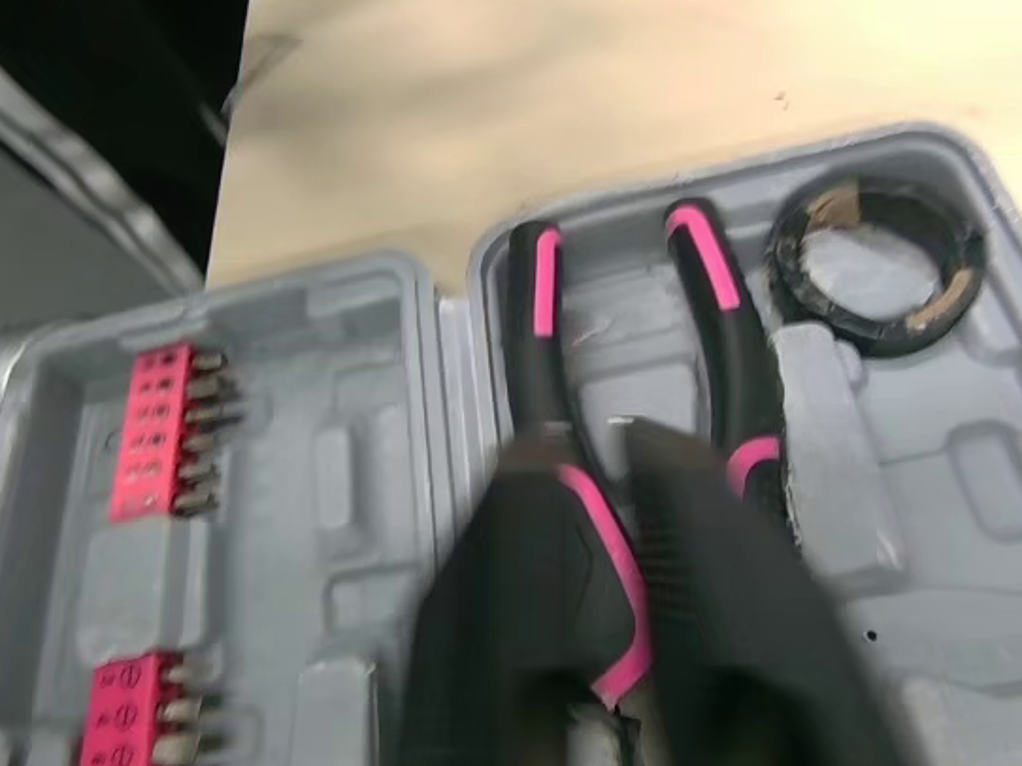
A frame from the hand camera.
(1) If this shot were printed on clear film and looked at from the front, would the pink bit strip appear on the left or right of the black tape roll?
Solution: left
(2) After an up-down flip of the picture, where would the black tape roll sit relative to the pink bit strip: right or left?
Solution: right
